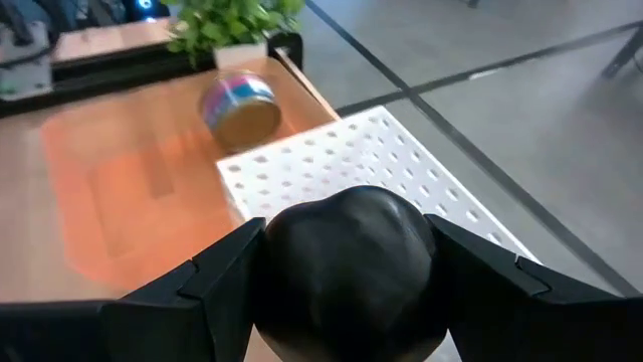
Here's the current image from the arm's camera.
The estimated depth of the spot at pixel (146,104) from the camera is 14.2 in.
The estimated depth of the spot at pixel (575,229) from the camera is 53.6 in.
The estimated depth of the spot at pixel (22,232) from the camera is 12.1 in.
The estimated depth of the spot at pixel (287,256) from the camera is 3.1 in.
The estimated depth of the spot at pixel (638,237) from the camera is 53.4 in.
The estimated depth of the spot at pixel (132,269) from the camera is 11.5 in.
